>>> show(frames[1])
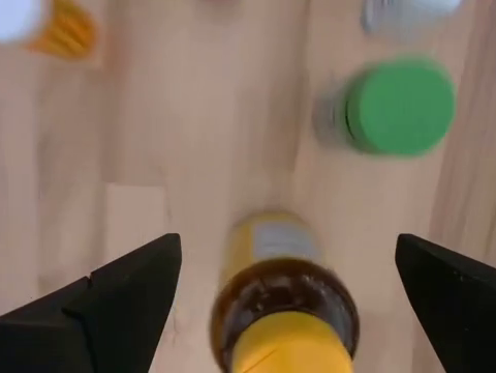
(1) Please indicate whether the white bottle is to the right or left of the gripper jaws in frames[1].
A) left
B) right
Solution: B)
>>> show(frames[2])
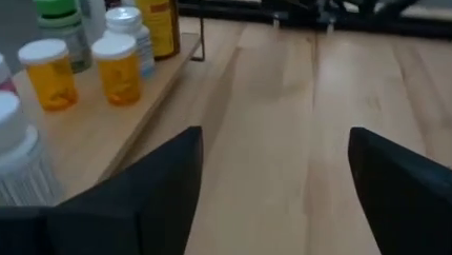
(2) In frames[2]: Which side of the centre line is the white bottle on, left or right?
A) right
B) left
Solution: B)
